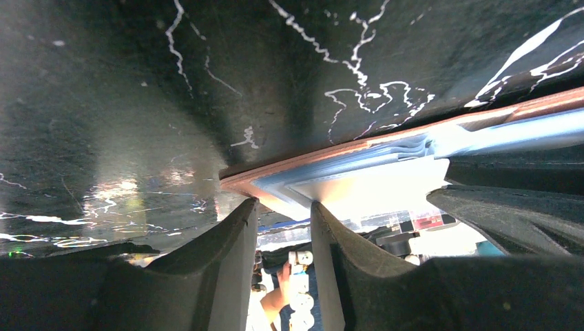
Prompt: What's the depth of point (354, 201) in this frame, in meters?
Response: 0.154 meters

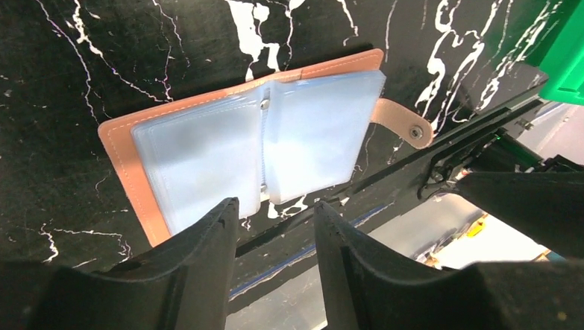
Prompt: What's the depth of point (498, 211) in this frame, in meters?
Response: 0.159 meters

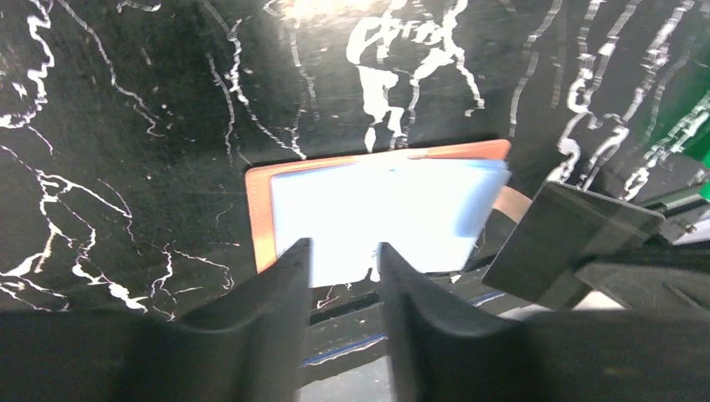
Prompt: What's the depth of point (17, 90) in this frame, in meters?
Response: 0.127 meters

